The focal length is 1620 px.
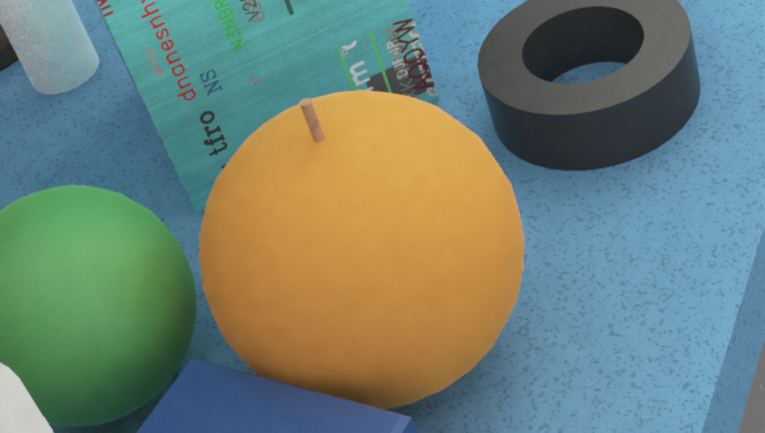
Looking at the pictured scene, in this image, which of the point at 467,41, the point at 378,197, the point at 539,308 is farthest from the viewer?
the point at 467,41

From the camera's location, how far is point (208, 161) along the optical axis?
43.2 centimetres

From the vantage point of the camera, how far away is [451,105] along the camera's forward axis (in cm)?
44.7

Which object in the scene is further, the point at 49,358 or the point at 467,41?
the point at 467,41

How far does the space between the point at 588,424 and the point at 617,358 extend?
0.063 feet

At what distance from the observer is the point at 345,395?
344 millimetres

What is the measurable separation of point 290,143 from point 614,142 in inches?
3.94

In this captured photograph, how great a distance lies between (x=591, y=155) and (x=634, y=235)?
0.092 feet

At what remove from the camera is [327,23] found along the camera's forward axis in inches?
16.59

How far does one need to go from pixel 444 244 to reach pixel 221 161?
0.118 m

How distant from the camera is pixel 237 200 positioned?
34.2 centimetres

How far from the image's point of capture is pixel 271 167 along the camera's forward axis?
0.341 meters

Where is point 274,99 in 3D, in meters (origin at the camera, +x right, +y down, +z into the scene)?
(-0.028, -0.031, 0.429)

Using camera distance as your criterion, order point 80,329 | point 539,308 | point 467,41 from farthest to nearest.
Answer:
point 467,41, point 539,308, point 80,329

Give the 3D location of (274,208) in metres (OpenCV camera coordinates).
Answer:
(-0.022, -0.002, 0.334)

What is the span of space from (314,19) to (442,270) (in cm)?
11.2

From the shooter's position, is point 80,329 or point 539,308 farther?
point 539,308

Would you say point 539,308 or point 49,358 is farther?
point 539,308

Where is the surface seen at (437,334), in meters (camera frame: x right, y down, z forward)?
(0.011, 0.024, 0.335)

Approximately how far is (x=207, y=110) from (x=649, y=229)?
0.119 m

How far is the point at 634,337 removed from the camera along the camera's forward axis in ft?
1.206

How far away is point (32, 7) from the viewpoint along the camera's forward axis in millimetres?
481

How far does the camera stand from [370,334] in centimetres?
33.1
